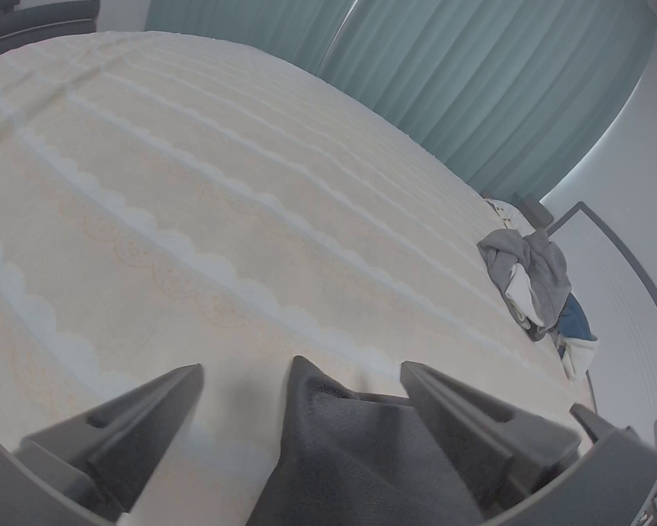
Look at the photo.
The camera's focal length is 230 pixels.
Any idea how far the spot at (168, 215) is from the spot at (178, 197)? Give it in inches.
They're about 0.7 inches apart.
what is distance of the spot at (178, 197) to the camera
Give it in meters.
I'd say 0.129 meters.
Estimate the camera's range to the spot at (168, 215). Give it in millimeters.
Roughly 118 millimeters from the viewpoint.
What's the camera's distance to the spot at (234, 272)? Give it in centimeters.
Around 12.3 centimeters.
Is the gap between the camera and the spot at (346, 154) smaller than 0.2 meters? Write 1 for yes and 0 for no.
0
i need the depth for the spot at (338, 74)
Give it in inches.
Approximately 44.4 inches.
